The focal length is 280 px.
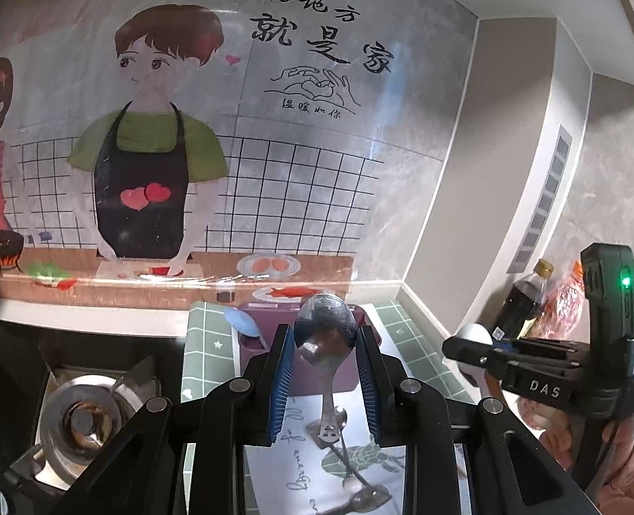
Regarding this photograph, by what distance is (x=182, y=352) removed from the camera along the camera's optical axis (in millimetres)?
383

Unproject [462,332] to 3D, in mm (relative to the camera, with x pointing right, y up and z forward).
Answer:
(119, -62, 201)

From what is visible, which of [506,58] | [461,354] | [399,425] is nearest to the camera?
[399,425]

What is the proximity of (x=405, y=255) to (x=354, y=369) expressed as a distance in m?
0.31

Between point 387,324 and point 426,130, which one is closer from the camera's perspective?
point 426,130

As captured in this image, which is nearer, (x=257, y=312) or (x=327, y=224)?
(x=257, y=312)

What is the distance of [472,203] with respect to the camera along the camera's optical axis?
444mm

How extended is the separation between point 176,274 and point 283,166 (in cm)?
26.3

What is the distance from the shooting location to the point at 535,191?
13.67 inches

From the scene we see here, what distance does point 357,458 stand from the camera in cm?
29.8

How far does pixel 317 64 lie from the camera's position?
343 millimetres

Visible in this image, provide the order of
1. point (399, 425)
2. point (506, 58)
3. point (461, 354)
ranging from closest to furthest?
point (399, 425) < point (461, 354) < point (506, 58)

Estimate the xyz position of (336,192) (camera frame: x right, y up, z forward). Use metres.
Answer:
(0.033, 0.112, 0.466)

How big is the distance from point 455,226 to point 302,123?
1.098 ft

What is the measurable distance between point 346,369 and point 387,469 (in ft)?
0.53

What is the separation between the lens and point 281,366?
9.4 centimetres

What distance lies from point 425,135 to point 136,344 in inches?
24.59

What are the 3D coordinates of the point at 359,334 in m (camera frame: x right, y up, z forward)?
(0.018, -0.033, 0.113)

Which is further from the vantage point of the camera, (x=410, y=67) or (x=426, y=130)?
(x=426, y=130)

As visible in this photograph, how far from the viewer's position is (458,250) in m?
0.48

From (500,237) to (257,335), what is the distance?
1.325ft

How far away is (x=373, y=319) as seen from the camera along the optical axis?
0.56m

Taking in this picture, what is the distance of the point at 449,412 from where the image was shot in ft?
0.20
